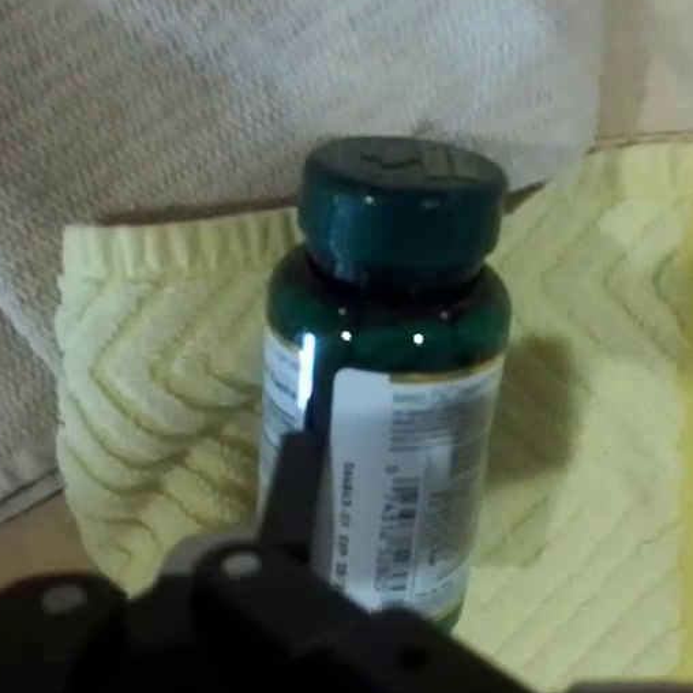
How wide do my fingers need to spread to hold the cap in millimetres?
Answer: 42 mm
